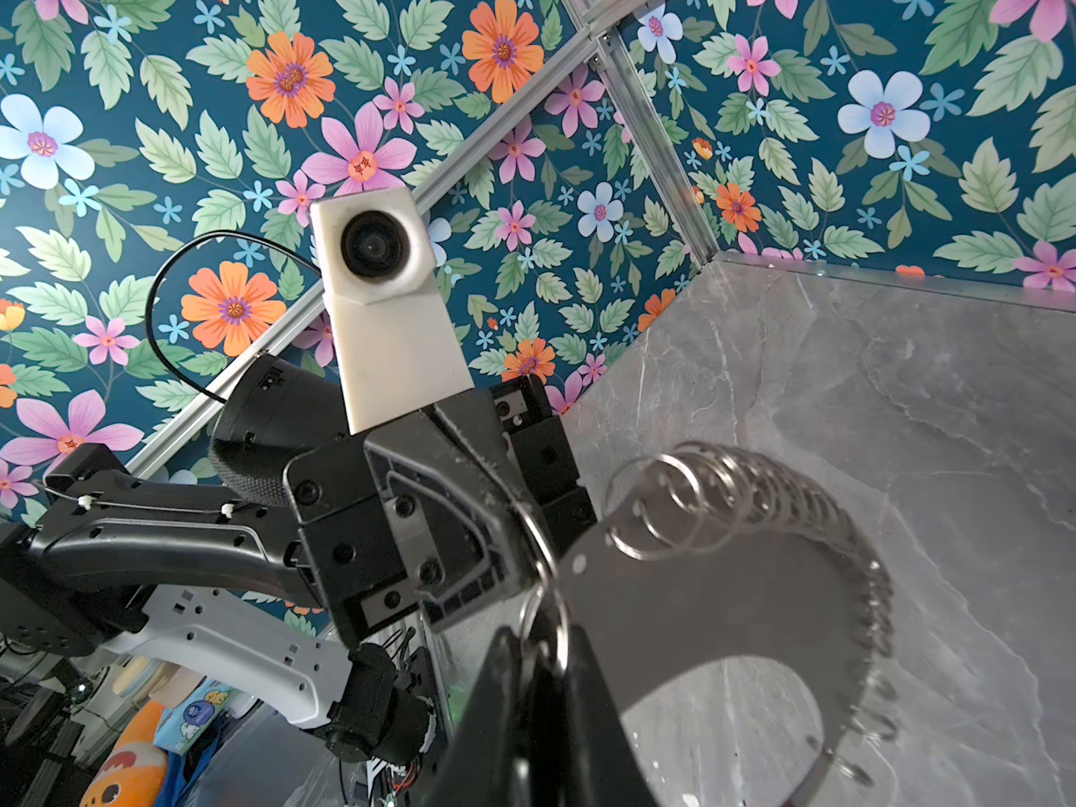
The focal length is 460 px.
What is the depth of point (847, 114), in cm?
50.2
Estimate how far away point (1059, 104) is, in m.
0.364
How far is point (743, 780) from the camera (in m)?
0.351
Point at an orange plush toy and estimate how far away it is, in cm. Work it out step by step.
Pixel: (126, 785)
Edge pixels: (110, 752), (162, 785)
Size in the image = sqrt((162 - 110)^2 + (785 - 752)^2) = 62 px
True size: about 10.2 cm
Depth = focal length * true size / size in the image = 460 * 10.2 / 62 = 75.7 cm
